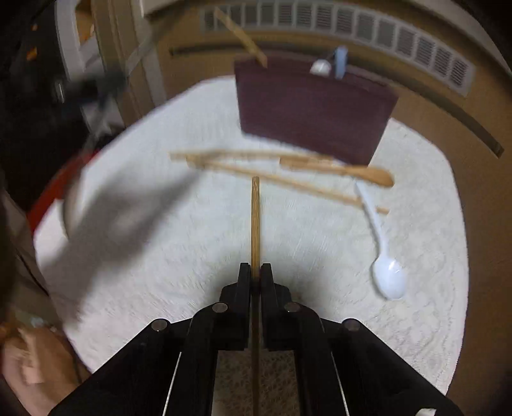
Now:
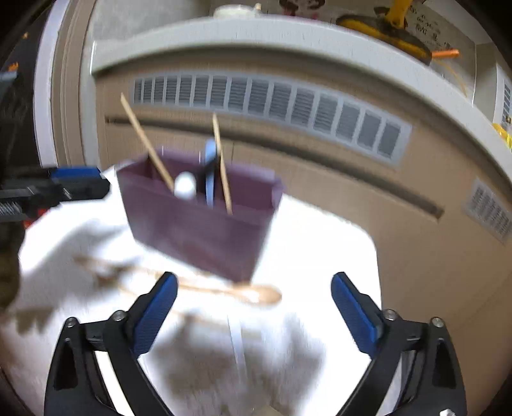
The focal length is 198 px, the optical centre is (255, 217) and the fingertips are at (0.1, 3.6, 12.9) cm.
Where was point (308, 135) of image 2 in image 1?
[391, 57]
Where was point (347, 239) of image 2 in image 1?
[429, 153]
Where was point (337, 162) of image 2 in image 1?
[417, 83]
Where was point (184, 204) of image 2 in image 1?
[319, 80]
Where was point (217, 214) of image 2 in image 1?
[352, 87]
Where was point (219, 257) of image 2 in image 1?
[344, 135]
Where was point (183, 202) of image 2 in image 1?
[319, 78]
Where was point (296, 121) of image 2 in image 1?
[380, 44]
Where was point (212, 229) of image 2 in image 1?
[343, 105]
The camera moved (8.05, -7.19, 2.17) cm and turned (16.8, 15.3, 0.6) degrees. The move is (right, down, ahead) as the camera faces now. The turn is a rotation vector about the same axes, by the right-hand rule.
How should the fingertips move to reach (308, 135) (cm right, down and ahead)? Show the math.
Same point in image 1: (391, 57)
Lens distortion: too large to triangulate
Depth ≈ 29.5 cm
Right of the camera ≈ 8.6 cm
Down from the camera ≈ -13.4 cm
Offset = (right, down, depth) - fingertips = (8.6, -13.4, 29.5) - (0.1, 3.6, 12.9) = (8.5, -17.0, 16.6) cm
Would the fingertips close on that exact spot? no
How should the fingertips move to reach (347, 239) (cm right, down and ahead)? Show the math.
Same point in image 1: (429, 153)
Lens distortion: too large to triangulate
Depth ≈ 31.0 cm
Right of the camera ≈ 15.7 cm
Down from the camera ≈ 3.7 cm
Offset = (right, down, depth) - fingertips = (15.7, 3.7, 31.0) - (0.1, 3.6, 12.9) = (15.6, 0.1, 18.1) cm
Would the fingertips close on that exact spot? no
